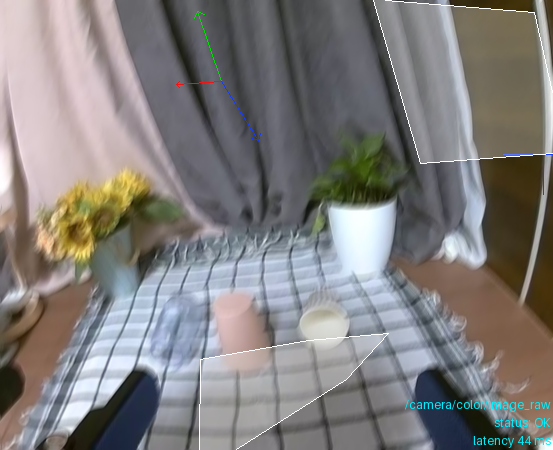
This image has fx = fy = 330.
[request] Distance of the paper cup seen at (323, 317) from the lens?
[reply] around 47.6 cm
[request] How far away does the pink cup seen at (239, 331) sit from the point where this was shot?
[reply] around 43.4 cm
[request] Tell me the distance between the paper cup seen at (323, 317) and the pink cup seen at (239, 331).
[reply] around 12.8 cm
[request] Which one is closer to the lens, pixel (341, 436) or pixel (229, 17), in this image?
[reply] pixel (341, 436)
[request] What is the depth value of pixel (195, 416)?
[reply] around 38.1 cm
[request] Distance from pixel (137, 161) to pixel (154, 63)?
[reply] around 23.4 cm
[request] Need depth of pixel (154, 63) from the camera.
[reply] around 65.2 cm
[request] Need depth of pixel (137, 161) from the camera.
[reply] around 73.8 cm
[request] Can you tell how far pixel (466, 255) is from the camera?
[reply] around 65.2 cm
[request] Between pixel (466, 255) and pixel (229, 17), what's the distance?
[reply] around 74.7 cm
